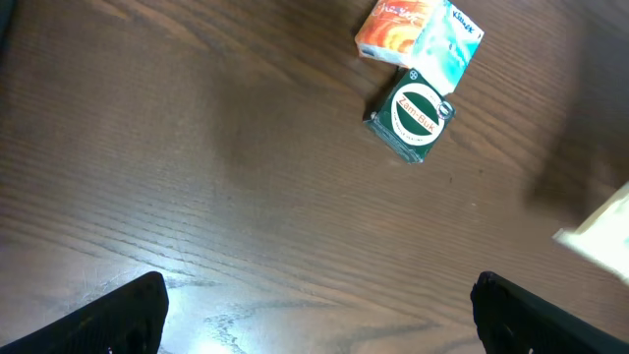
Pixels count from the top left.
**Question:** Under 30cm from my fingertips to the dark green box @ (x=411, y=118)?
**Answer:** yes

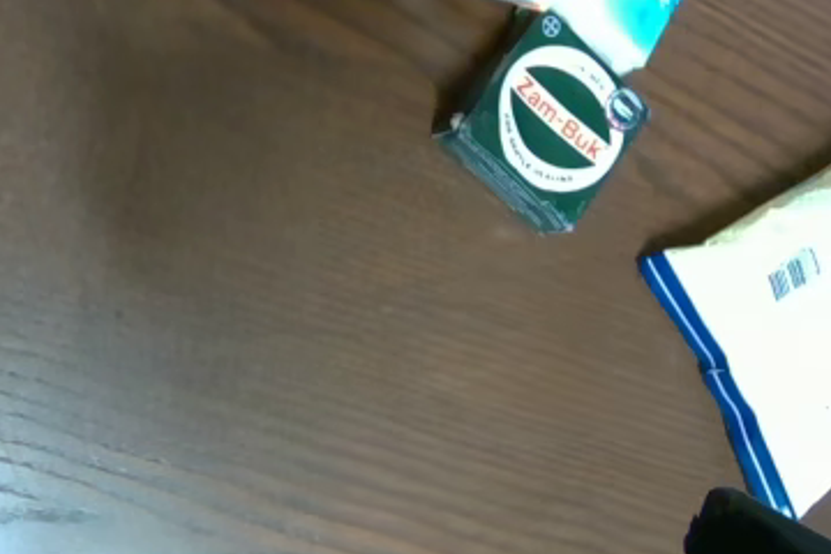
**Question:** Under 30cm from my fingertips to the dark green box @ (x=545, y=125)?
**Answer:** yes

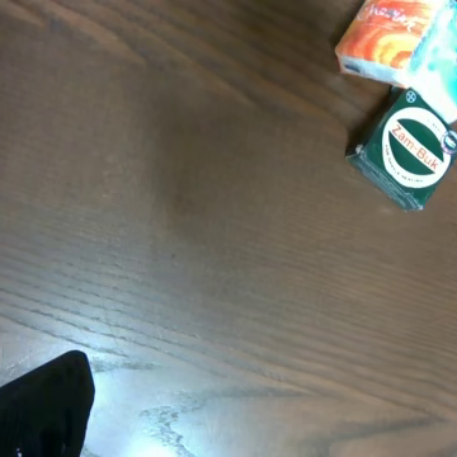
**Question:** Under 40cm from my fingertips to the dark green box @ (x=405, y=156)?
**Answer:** yes

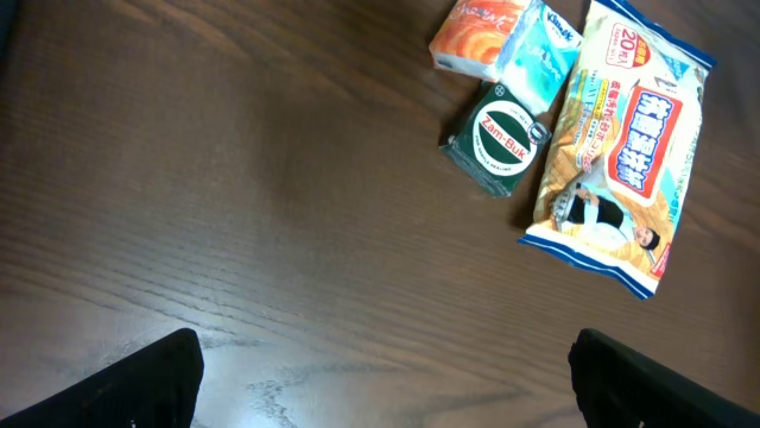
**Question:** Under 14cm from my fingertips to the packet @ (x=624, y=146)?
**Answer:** no

